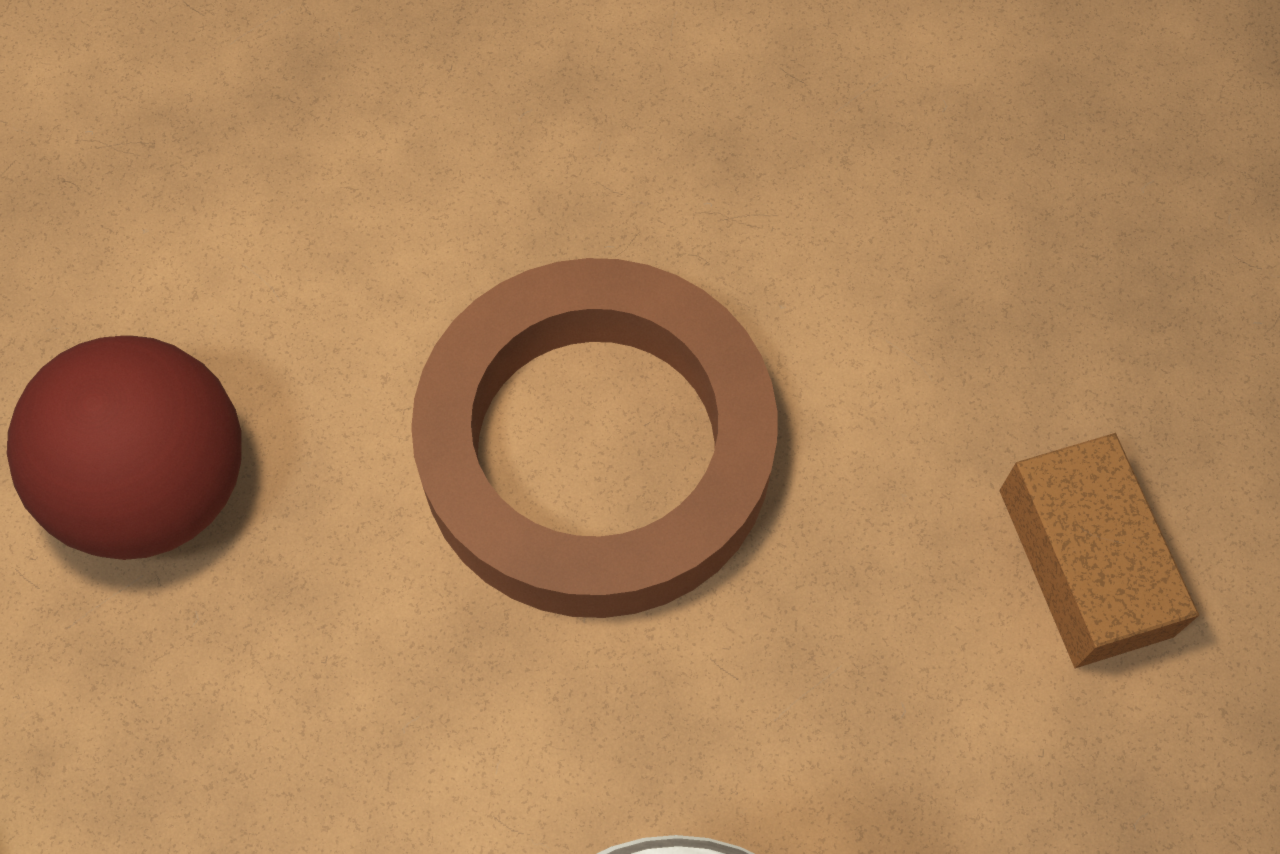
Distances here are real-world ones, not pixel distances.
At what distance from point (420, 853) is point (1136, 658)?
223 mm

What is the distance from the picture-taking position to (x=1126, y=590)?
0.474 meters

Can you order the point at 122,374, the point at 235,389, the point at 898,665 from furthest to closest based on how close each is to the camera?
the point at 235,389, the point at 898,665, the point at 122,374

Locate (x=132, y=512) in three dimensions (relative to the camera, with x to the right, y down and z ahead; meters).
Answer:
(-0.143, 0.024, 0.456)

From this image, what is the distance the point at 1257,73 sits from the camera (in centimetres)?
57.6

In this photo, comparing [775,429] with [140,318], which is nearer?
[775,429]

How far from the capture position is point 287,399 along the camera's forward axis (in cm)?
52.5

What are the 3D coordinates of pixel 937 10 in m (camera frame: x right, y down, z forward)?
(0.108, -0.151, 0.586)

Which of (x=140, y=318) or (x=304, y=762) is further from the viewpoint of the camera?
(x=140, y=318)

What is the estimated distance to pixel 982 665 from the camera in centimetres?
49.2

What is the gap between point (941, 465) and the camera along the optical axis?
51.7 centimetres

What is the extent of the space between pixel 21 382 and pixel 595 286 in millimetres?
190

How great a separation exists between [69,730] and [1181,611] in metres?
0.330

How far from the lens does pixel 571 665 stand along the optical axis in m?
0.492

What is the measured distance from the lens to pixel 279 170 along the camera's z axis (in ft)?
1.833

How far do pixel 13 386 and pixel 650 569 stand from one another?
220mm

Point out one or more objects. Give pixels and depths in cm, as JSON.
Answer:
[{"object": "box", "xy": [1097, 550], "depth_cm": 47.9}]

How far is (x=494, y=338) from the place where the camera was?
1.665ft
